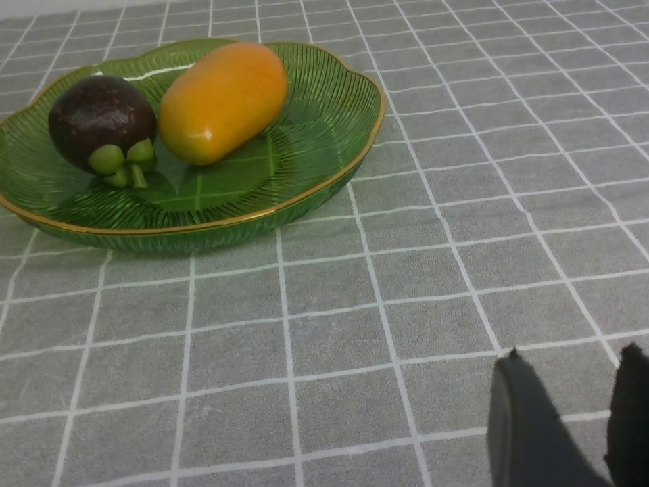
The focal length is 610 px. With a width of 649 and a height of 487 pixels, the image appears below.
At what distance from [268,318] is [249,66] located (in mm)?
190

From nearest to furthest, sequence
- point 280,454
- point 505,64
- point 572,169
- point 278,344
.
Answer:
point 280,454 → point 278,344 → point 572,169 → point 505,64

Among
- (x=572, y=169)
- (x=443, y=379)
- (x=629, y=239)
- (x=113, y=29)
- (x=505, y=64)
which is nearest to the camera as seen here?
(x=443, y=379)

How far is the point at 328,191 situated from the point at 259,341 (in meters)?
0.095

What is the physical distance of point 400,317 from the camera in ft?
0.985

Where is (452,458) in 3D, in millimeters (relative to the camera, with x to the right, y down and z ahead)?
(50, 85, 240)

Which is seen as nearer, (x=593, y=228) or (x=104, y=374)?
(x=104, y=374)

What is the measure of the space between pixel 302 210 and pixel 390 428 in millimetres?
135

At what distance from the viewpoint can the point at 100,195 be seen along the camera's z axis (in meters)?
0.397

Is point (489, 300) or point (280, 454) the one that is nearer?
point (280, 454)

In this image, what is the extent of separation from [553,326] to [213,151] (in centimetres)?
22.4

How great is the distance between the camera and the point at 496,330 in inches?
11.41

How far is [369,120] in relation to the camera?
0.400 meters

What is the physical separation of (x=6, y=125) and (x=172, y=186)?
0.112 m

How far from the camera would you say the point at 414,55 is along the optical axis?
541 mm

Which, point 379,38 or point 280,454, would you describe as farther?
point 379,38

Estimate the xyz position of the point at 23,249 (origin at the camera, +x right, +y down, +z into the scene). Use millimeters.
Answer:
(-176, 3, 363)

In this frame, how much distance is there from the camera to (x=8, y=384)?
0.934 ft

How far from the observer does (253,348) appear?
29.1 cm

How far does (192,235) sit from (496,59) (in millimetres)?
337

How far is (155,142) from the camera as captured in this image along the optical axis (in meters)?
0.436

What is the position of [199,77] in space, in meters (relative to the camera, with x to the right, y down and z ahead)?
(-0.081, -0.107, 0.400)

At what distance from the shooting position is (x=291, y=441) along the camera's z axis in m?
0.251
